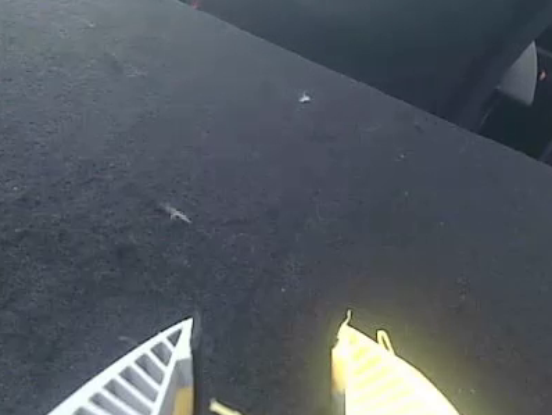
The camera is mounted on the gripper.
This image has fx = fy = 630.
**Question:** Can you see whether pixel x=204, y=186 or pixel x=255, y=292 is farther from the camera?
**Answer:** Pixel x=204, y=186.

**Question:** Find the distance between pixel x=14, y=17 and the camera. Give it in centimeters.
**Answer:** 38.8 centimetres.

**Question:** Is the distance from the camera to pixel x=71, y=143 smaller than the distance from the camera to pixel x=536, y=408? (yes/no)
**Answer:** No.

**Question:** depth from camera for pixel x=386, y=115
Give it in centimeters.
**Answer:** 42.4 centimetres.

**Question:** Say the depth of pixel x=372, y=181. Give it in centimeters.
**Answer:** 36.3 centimetres.

